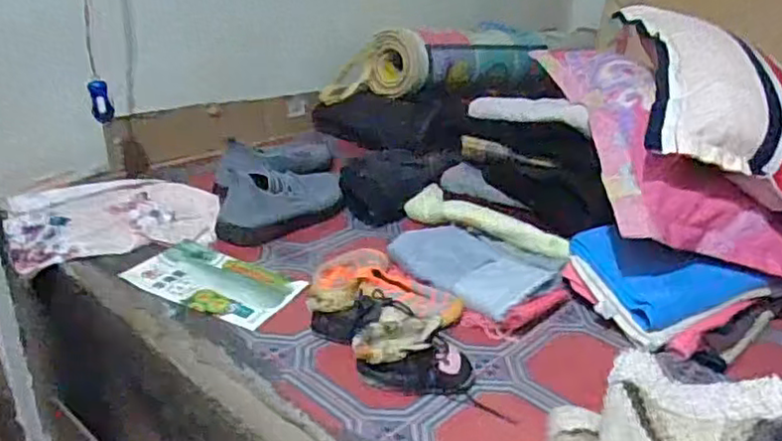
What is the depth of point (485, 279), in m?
0.878
